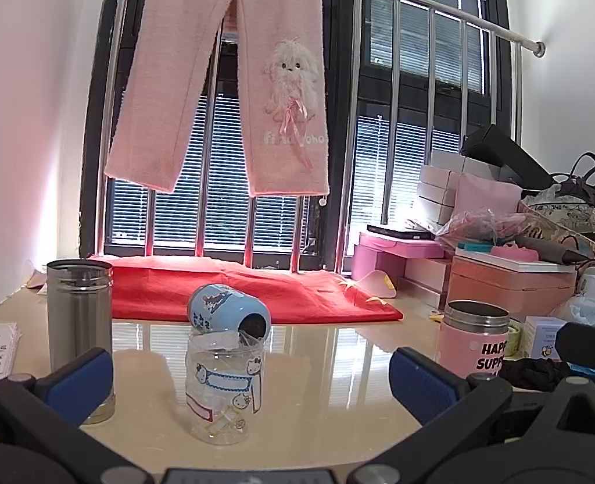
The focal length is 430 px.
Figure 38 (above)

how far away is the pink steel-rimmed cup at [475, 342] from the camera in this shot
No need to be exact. 0.43m.
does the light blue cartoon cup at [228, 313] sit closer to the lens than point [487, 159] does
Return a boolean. True
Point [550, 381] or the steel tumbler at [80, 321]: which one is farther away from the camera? Point [550, 381].
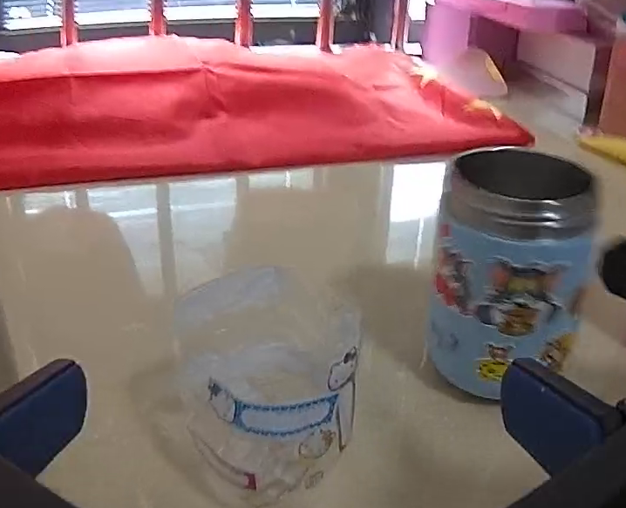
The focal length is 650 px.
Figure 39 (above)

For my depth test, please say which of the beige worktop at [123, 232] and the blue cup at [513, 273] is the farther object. The beige worktop.
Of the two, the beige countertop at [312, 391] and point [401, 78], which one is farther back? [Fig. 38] Point [401, 78].
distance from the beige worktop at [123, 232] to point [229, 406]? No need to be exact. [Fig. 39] 0.29m.
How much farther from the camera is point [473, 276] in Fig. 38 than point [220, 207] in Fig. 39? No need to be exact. 0.29m.
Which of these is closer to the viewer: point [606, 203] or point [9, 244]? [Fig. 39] Point [9, 244].
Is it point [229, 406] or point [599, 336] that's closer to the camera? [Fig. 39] Point [229, 406].
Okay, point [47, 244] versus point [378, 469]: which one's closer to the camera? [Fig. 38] Point [378, 469].
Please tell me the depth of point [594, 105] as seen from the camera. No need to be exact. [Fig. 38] 1.14m.
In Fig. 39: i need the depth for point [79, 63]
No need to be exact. 0.73m.
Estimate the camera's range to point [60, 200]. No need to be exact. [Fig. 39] 0.52m.
